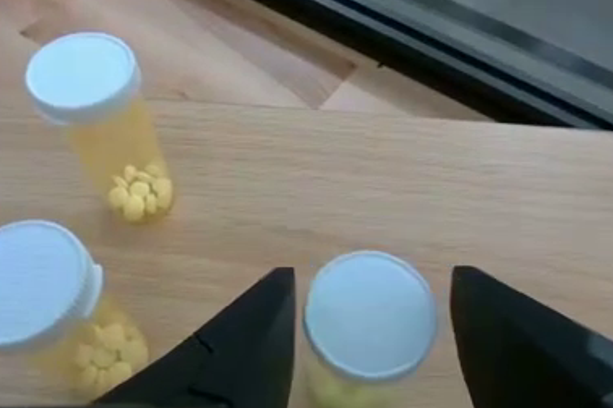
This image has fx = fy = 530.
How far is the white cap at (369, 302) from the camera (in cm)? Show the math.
Physical size ≈ 2.6 cm
Edge pixels: (369, 251), (369, 379)
Size in the image = 379 − 251 = 128 px
Distance = focal length × physical size ÷ size in the image = 530 × 2.6 ÷ 128 = 10.8 cm
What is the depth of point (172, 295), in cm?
16.3
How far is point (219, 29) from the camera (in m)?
0.29
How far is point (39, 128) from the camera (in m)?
0.19
